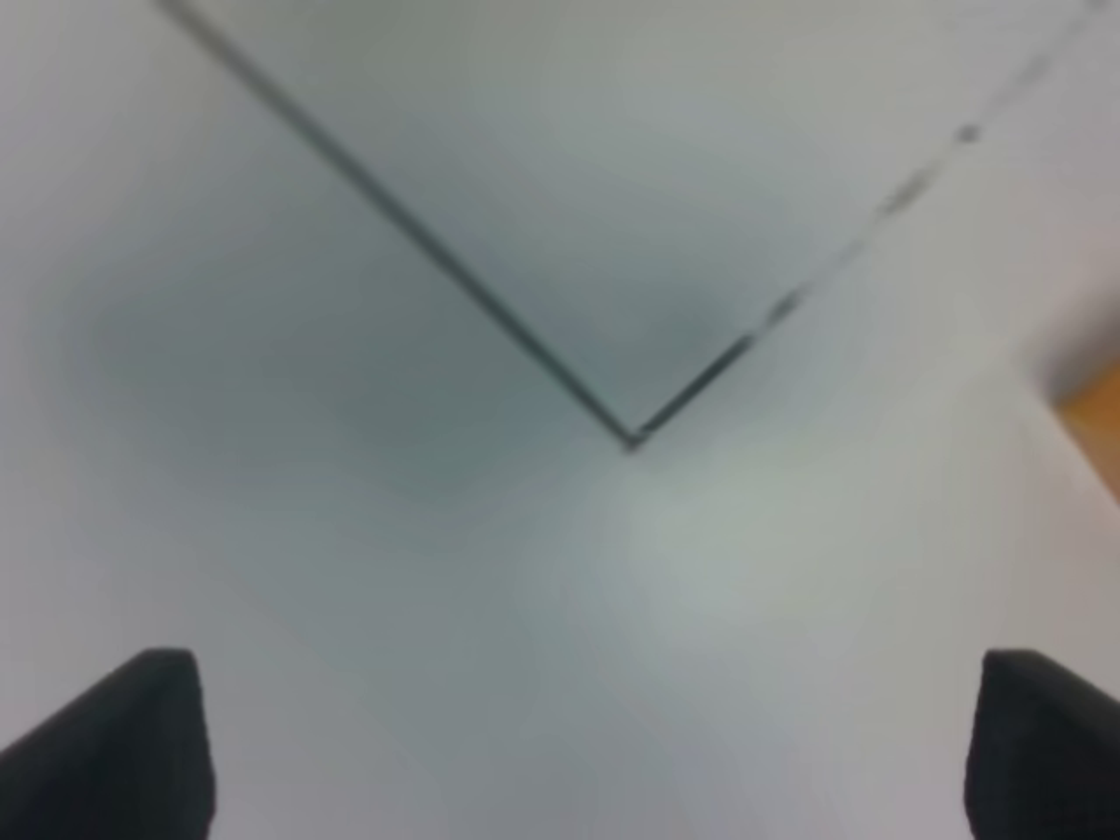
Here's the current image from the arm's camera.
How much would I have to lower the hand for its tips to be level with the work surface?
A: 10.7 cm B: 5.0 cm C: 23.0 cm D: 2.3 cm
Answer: A
